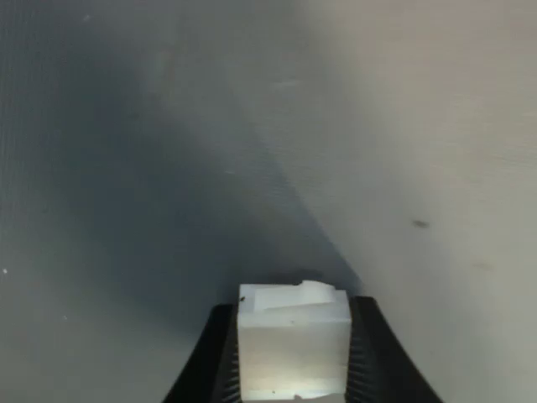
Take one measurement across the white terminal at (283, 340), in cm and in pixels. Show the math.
Real size ≈ 2.4 cm
Edges: (238, 343), (349, 338)
Apparent size = √((349 − 238)² + (343 − 338)²) = 111 px
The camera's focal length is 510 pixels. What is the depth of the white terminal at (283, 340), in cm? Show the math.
Depth = focal length × real size / apparent size = 510 × 2.4 / 111 = 11.0 cm
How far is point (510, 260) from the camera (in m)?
0.118
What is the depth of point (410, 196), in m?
0.109
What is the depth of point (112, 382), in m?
0.134
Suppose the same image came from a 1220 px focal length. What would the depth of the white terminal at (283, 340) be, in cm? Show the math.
Depth = focal length × real size / apparent size = 1220 × 2.4 / 111 = 26.4 cm
